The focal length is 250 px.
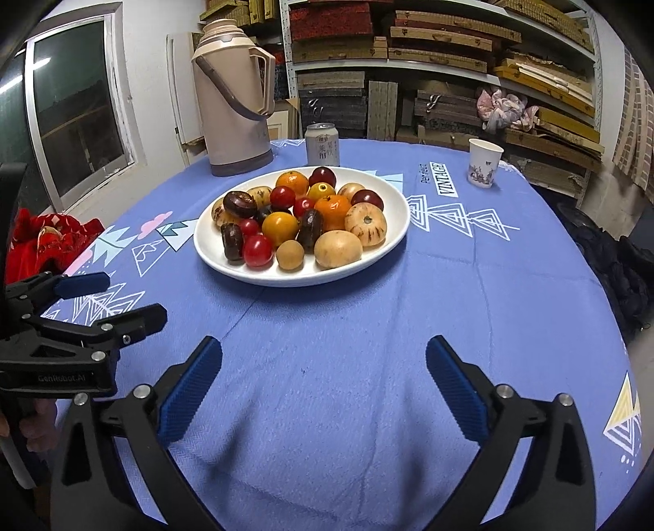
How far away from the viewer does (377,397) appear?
0.155m

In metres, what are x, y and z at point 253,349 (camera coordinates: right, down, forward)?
(-0.056, 0.065, 0.191)

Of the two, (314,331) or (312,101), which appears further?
(312,101)

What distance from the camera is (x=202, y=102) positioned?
40.7 centimetres

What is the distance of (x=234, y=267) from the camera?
24.9 cm

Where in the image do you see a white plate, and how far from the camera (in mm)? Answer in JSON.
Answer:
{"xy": [392, 212], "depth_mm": 292}

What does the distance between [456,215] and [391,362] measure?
254 mm

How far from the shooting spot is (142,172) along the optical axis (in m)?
1.098

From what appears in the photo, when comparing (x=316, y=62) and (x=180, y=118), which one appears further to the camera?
(x=180, y=118)

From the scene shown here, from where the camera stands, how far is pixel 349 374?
0.171 m

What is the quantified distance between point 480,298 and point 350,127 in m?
1.367

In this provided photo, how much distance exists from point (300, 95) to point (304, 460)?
5.202 ft

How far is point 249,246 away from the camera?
238mm

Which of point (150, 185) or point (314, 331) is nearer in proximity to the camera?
point (314, 331)

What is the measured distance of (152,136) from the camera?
42.30 inches

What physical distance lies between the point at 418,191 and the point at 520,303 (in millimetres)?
253

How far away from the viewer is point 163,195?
0.472 m

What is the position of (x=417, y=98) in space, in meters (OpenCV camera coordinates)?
(0.499, -0.908, 1.041)
